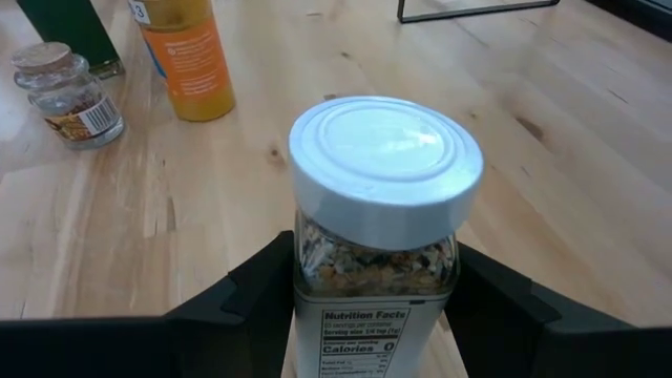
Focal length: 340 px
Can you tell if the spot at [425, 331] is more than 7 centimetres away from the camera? Yes.
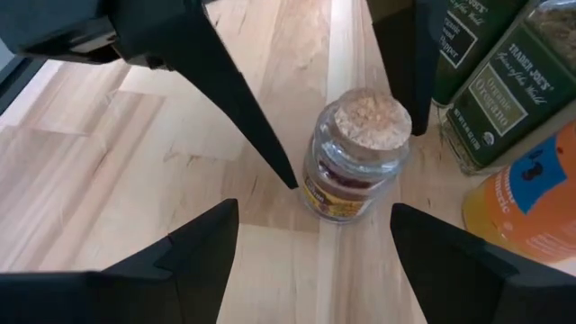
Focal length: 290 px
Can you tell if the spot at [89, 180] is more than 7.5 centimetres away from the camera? Yes.
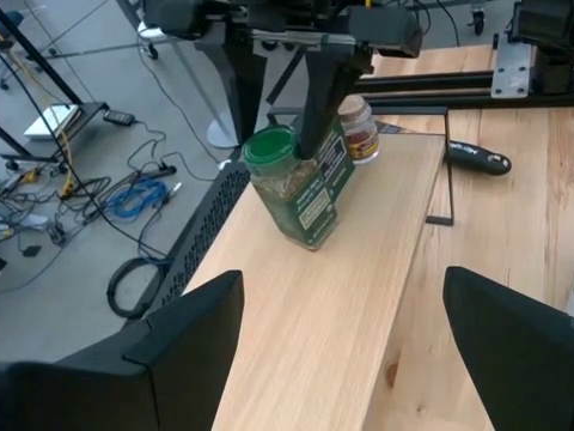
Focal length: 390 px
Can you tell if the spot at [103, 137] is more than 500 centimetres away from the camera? No.
